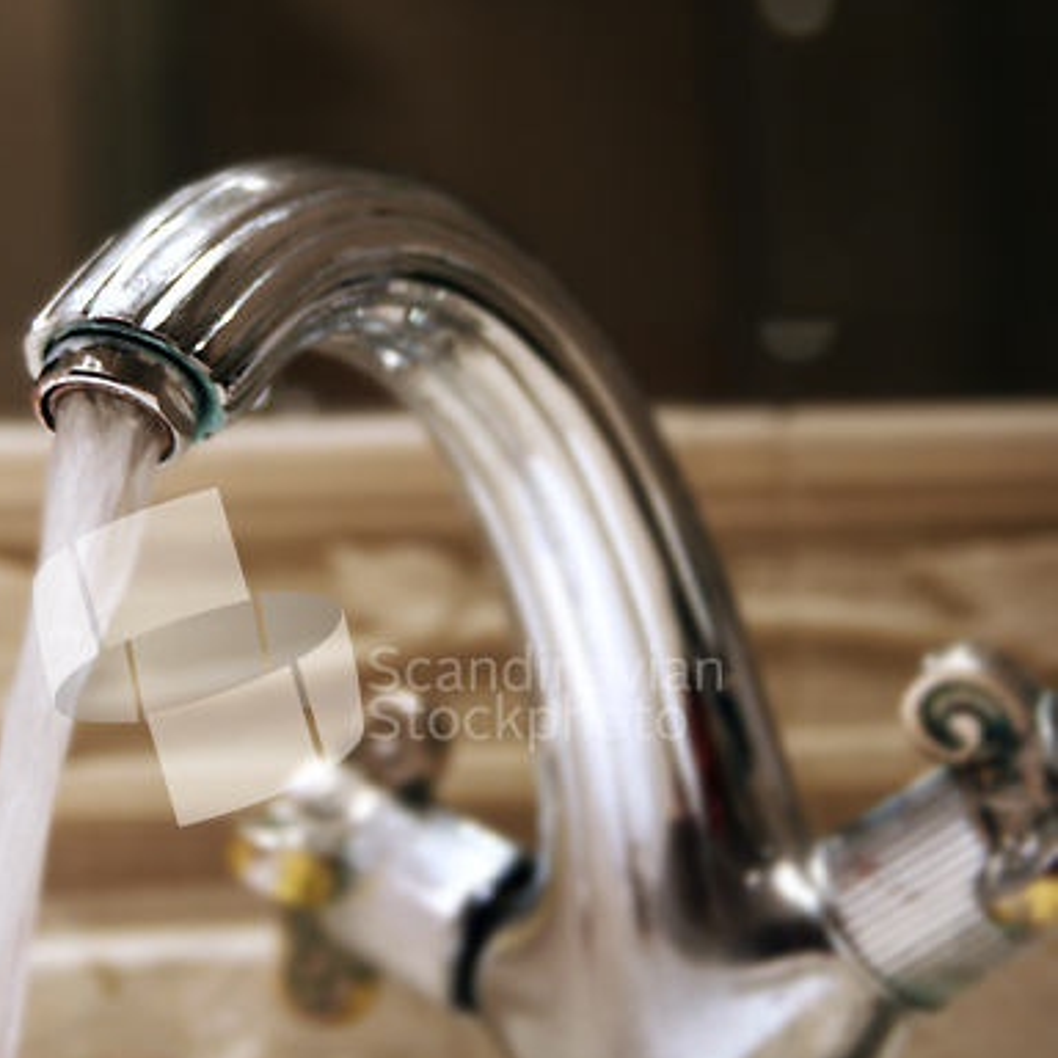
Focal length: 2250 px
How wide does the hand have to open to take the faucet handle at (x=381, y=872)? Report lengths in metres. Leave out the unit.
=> 0.053
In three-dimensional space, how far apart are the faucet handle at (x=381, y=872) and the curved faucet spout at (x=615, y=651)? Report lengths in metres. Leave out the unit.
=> 0.062
